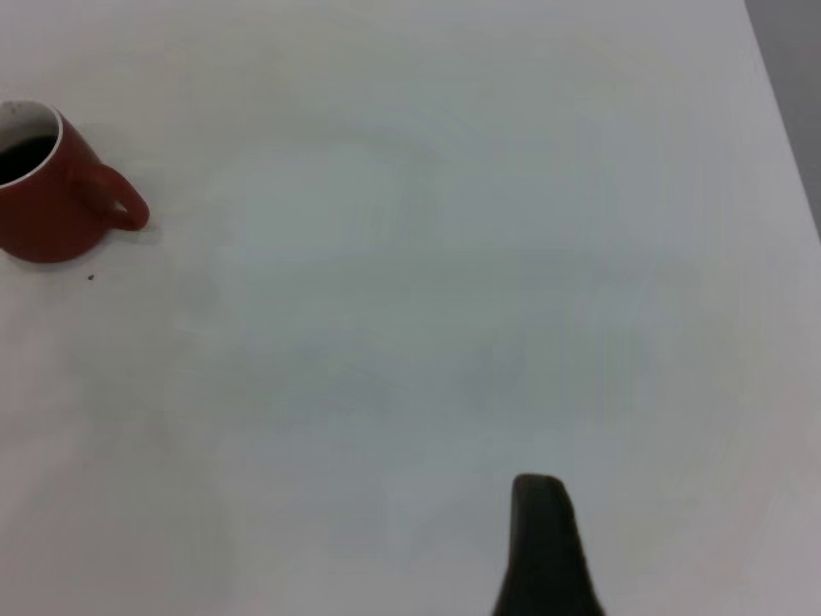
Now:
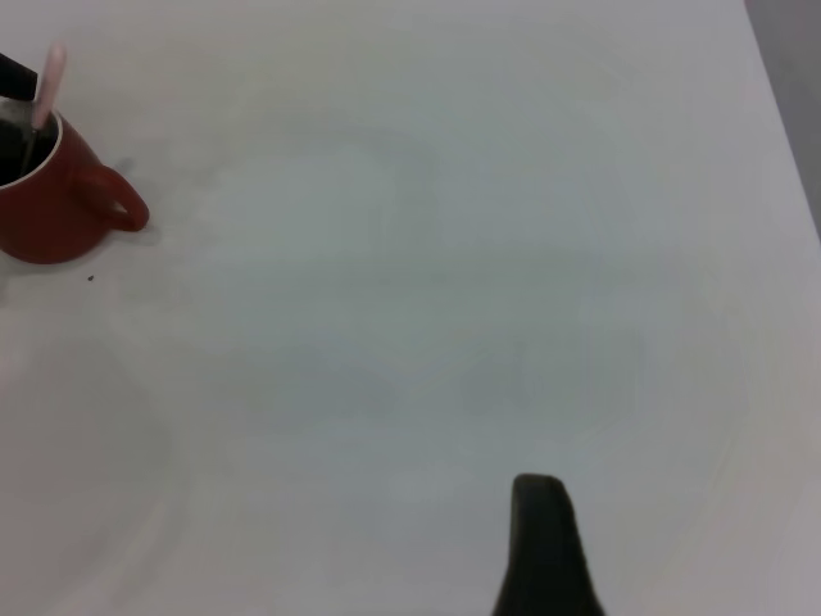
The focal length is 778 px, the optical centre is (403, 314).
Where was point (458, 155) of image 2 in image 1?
[458, 154]
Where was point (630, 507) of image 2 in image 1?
[629, 507]
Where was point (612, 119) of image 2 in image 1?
[612, 118]
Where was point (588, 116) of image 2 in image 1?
[588, 115]
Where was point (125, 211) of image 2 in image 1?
[125, 210]
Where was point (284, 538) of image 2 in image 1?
[283, 537]
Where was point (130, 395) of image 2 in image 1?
[130, 395]
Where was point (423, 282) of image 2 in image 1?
[423, 282]
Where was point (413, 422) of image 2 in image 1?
[413, 422]
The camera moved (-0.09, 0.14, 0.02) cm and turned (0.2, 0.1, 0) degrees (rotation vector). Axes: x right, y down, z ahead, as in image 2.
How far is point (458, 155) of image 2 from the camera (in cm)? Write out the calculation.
Same point in image 1: (458, 154)
Lens distortion: small
Corrected for the turn = (458, 154) rotated by (-0.2, -0.1, 0) degrees = (457, 157)
Disparity in y = 157 − 155 = 2 px, too small to triangulate
Depth ≈ 61.8 cm
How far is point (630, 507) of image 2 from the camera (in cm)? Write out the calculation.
Same point in image 1: (629, 507)
Lens distortion: small
Corrected for the turn = (629, 507) rotated by (-0.2, -0.1, 0) degrees = (628, 510)
Disparity in y = 510 − 507 = 3 px, too small to triangulate
Depth ≈ 47.6 cm
